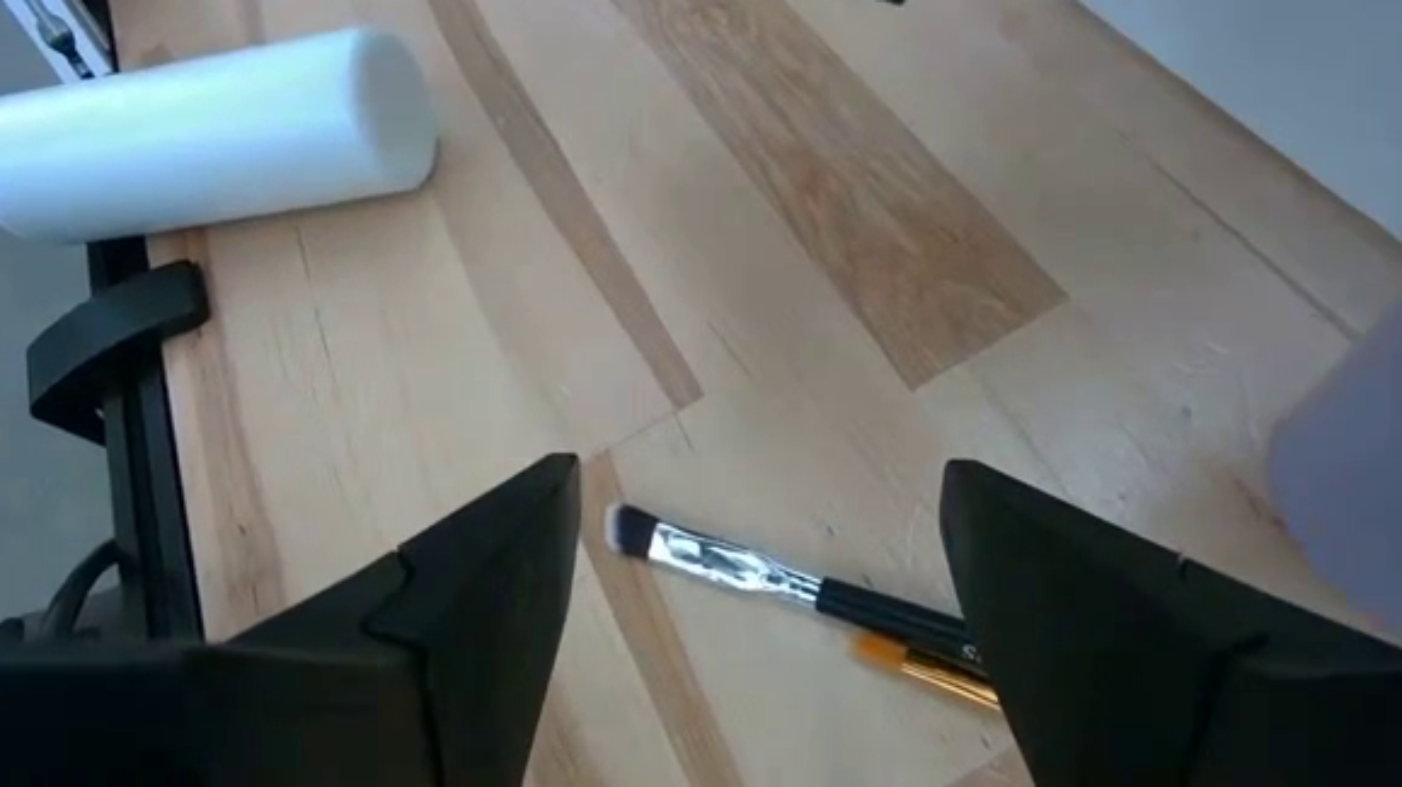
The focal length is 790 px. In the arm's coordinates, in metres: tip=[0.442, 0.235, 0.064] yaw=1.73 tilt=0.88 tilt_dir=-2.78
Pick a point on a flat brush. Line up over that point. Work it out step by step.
Flat brush: pixel (749, 570)
Where the gripper would land: (813, 593)
Error right in the image ~ -0.014 m
Error up in the image ~ 0.005 m
Image right, in the arm's axes = (cos(yaw), sin(yaw)) = (cos(1.73), sin(1.73)) = (-0.159, 0.987)
Image up, in the arm's axes = (-sin(yaw), cos(yaw)) = (-0.987, -0.159)
Move = error right * image right + error up * image up = -0.014 * (-0.159, 0.987) + 0.005 * (-0.987, -0.159) = (-0.003, -0.015) m
Goal = tip + move = (0.442, 0.235) + (-0.003, -0.015) = (0.439, 0.220) m
Distance to move = sqrt((-0.003)**2 + (-0.015)**2) = 0.015 m
Lined up to begin with (within 0.02 m)? 0.015 < 0.02, so yes
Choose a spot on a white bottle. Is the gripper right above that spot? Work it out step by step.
White bottle: pixel (192, 134)
Where the gripper would land: (813, 593)
Error right in the image ~ -0.169 m
Error up in the image ~ 0.129 m
Image right, in the arm's axes = (cos(yaw), sin(yaw)) = (cos(1.73), sin(1.73)) = (-0.159, 0.987)
Image up, in the arm's axes = (-sin(yaw), cos(yaw)) = (-0.987, -0.159)
Move = error right * image right + error up * image up = -0.169 * (-0.159, 0.987) + 0.129 * (-0.987, -0.159) = (-0.100, -0.187) m
Goal = tip + move = (0.442, 0.235) + (-0.100, -0.187) = (0.342, 0.048) m
Distance to move = sqrt((-0.100)**2 + (-0.187)**2) = 0.212 m
Lined up (within 0.02 m)? 0.212 >= 0.02, so no
